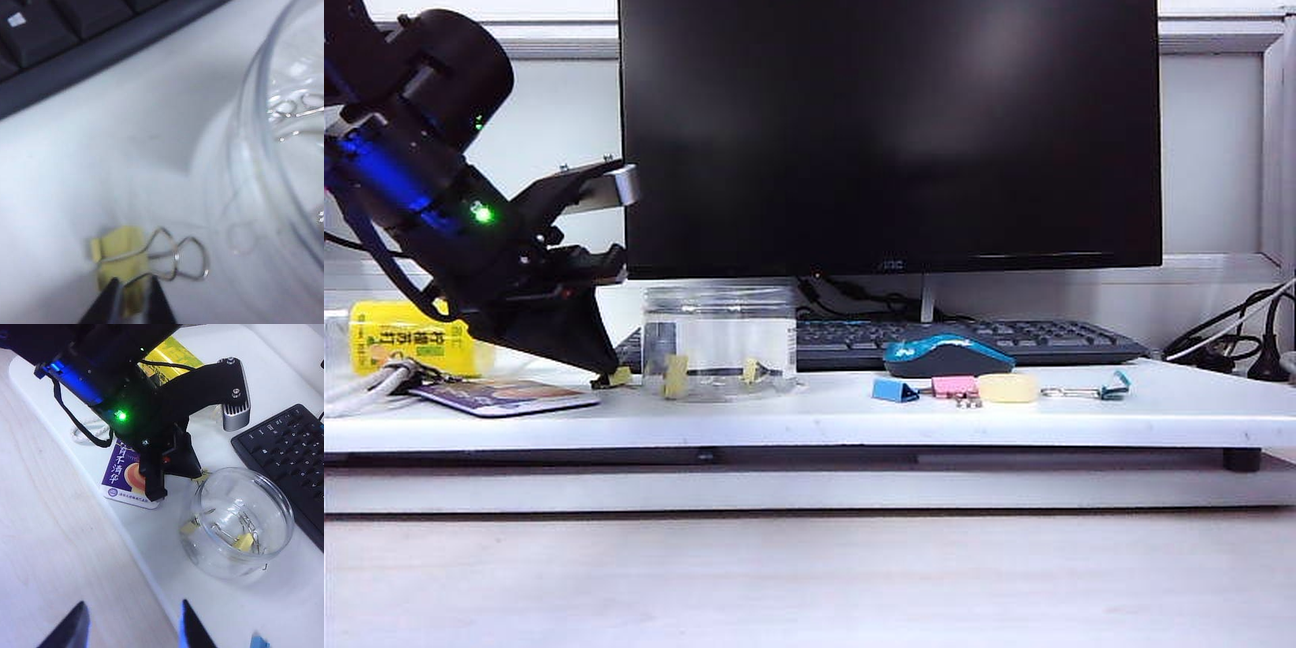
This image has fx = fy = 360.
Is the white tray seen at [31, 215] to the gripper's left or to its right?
left
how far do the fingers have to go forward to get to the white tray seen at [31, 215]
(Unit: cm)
3.0
